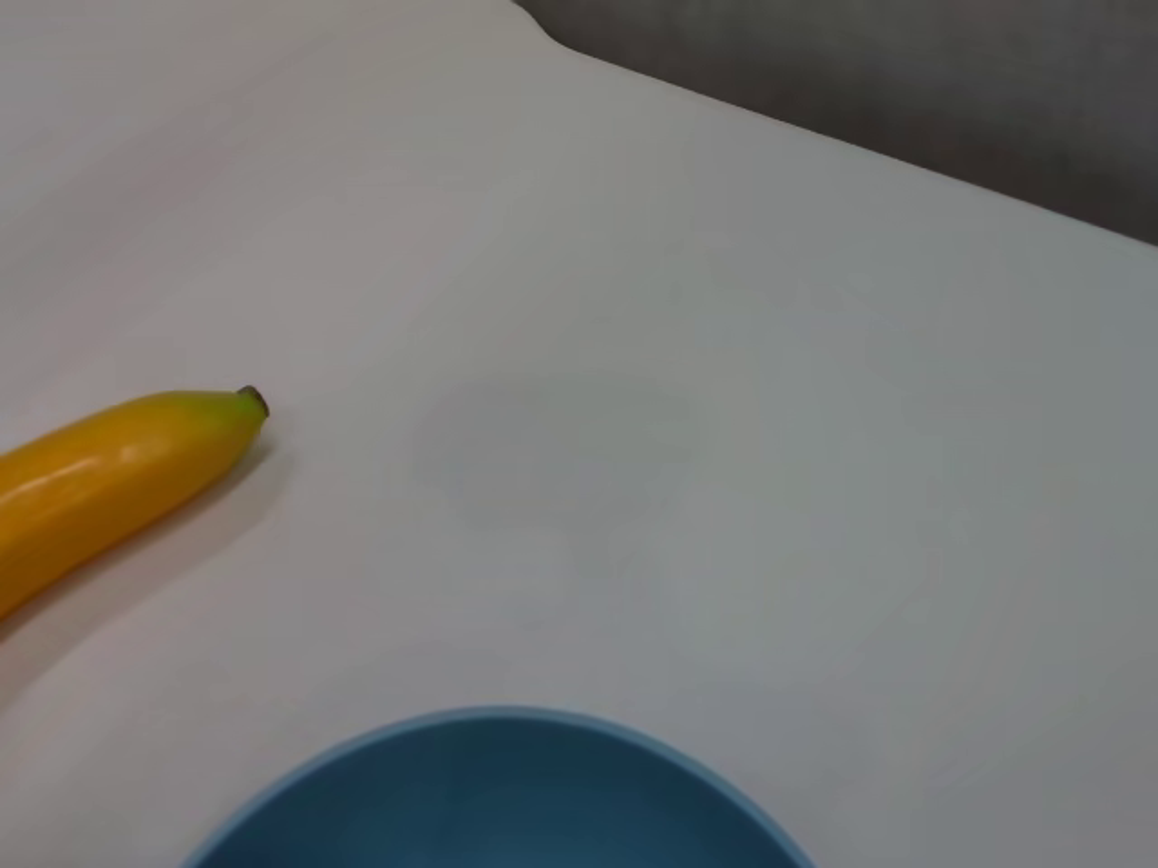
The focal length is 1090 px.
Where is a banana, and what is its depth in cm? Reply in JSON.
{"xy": [109, 478], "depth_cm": 33.1}
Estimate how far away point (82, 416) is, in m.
0.386
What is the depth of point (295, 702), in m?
0.312
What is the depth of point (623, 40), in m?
0.587
